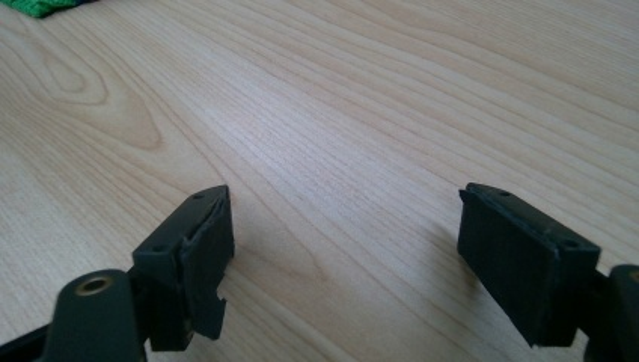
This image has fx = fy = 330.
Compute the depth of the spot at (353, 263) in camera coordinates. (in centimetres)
10.5cm.
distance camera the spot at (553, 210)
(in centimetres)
11.5cm.
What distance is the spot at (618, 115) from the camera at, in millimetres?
135mm.
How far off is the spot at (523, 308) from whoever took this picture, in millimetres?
68mm.
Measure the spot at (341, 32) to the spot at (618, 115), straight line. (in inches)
4.9in.
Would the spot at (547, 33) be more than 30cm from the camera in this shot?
No.
